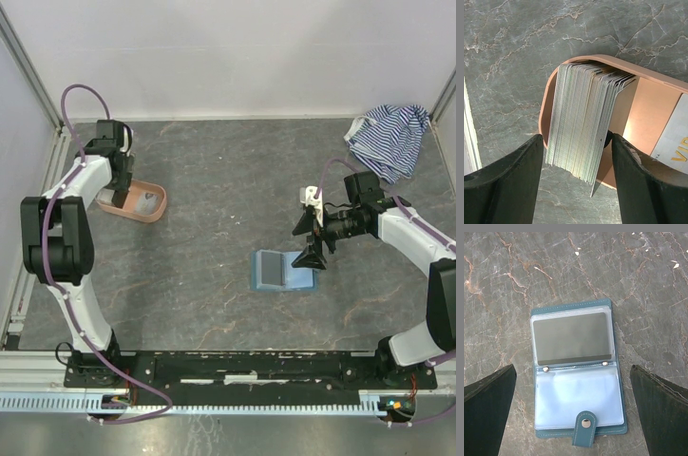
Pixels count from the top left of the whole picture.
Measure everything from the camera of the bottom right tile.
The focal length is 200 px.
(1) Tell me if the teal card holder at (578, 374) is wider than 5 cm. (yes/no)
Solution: yes
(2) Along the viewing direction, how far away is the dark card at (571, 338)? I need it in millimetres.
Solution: 235 mm
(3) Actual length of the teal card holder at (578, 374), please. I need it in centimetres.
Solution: 16.6 cm
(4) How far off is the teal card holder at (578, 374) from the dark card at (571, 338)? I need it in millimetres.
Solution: 42 mm
